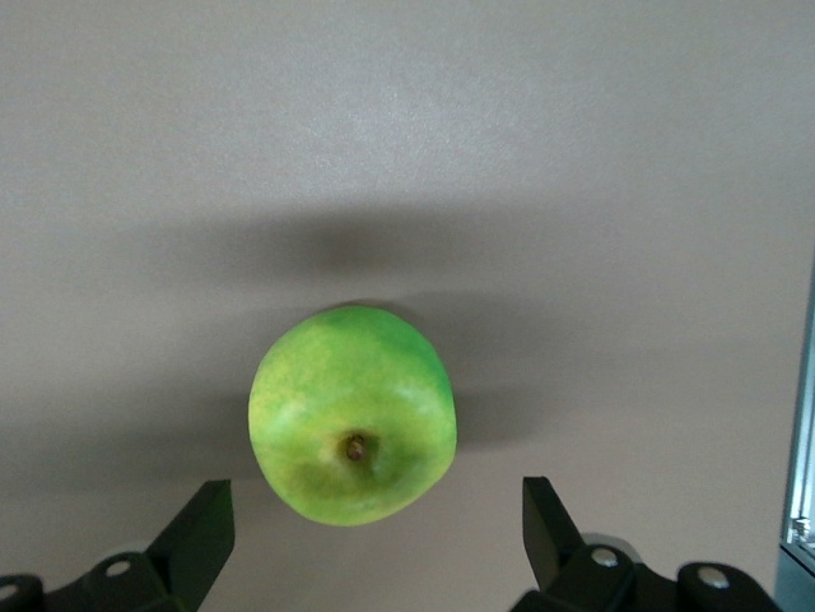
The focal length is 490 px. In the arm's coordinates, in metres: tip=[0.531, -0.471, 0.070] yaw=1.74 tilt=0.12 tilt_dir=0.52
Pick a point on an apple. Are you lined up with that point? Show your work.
Apple: pixel (353, 431)
Spot straight below the gripper: (378, 468)
Error right in the picture ≈ -0.009 m
Error up in the picture ≈ 0.014 m
Picture right, in the arm's axes = (cos(yaw), sin(yaw)) = (cos(1.74), sin(1.74)) = (-0.168, 0.986)
Picture up, in the arm's axes = (-sin(yaw), cos(yaw)) = (-0.986, -0.168)
Move = error right · picture right + error up · picture up = -0.009 · (-0.168, 0.986) + 0.014 · (-0.986, -0.168) = (-0.012, -0.011) m
New position = tip + move = (0.531, -0.471) + (-0.012, -0.011) = (0.519, -0.482) m
Length of the move = √((-0.012)² + (-0.011)²) = 0.016 m
Lined up (within 0.02 m)? 0.016 < 0.02, so yes
